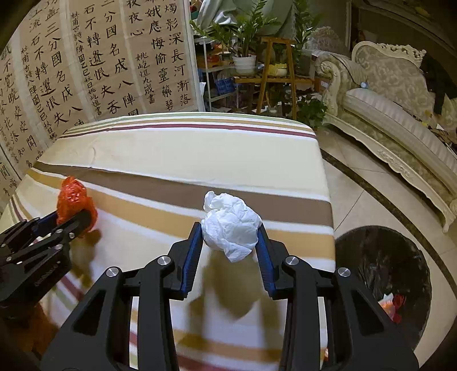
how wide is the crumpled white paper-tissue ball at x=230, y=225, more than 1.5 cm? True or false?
True.
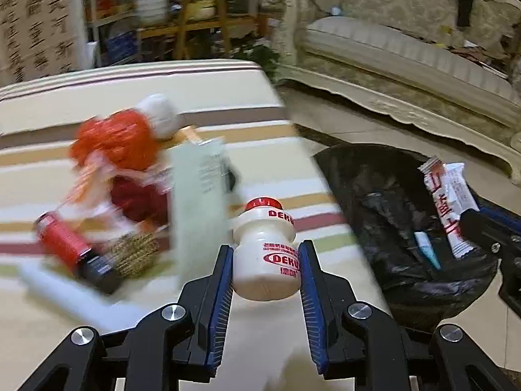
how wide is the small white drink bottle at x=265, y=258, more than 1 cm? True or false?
True.
